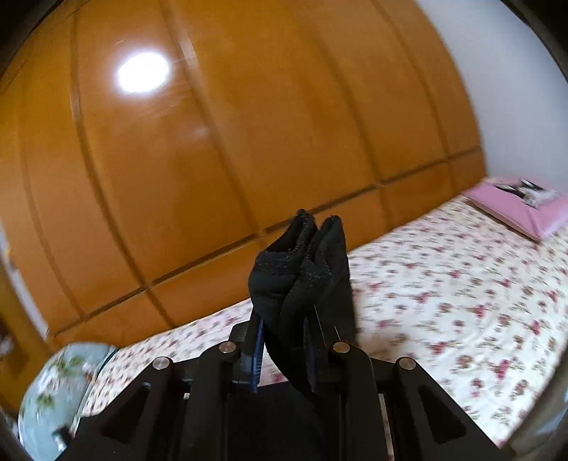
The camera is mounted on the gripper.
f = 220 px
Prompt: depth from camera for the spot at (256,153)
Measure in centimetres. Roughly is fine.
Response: 52 centimetres, roughly.

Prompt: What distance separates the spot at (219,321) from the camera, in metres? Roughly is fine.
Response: The depth is 0.54 metres.

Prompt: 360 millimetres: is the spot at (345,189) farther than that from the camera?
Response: Yes.

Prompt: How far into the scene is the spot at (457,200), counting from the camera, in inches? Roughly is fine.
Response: Depth: 24 inches.

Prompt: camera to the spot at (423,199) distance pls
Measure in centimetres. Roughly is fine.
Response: 65 centimetres or so.

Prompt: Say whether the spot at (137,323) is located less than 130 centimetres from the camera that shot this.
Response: Yes.

